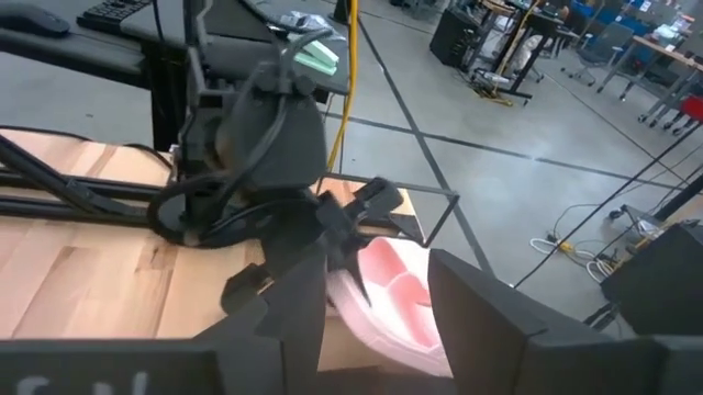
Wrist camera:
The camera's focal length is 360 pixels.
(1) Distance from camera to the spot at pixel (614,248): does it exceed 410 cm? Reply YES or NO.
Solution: NO
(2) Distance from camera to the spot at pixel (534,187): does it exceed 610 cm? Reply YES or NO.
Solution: NO
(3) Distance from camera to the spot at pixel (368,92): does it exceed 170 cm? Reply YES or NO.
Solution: YES
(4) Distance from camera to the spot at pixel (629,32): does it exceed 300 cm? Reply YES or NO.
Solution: YES
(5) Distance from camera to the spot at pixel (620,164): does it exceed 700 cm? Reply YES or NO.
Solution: NO
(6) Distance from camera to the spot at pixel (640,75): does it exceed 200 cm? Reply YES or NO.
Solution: YES
